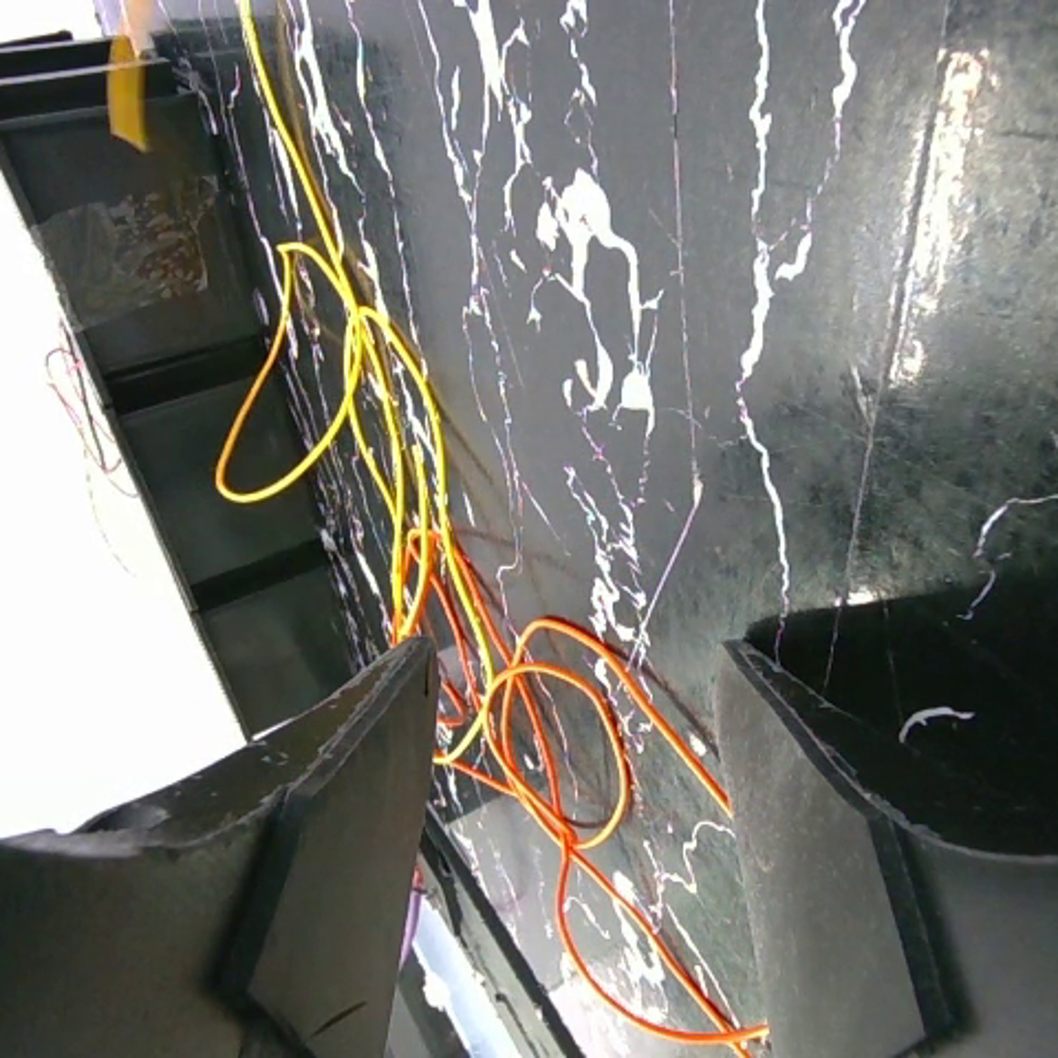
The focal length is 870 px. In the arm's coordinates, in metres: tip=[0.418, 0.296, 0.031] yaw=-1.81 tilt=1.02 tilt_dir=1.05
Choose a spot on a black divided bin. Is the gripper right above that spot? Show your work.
Black divided bin: at (133, 230)
Spot straight below the gripper: (681, 603)
Offset right in the picture ~ -0.300 m
Offset up in the picture ~ 0.002 m
Picture right, in the arm's axes = (cos(yaw), sin(yaw)) = (cos(-1.81), sin(-1.81)) = (-0.237, -0.972)
Picture up, in the arm's axes = (-sin(yaw), cos(yaw)) = (0.972, -0.237)
Move = offset right * picture right + offset up * picture up = -0.300 * (-0.237, -0.972) + 0.002 * (0.972, -0.237) = (0.073, 0.291) m
New position = tip + move = (0.418, 0.296) + (0.073, 0.291) = (0.491, 0.587) m
Length of the move = sqrt(0.073**2 + 0.291**2) = 0.300 m
Lined up (within 0.02 m)? 0.300 >= 0.02, so no
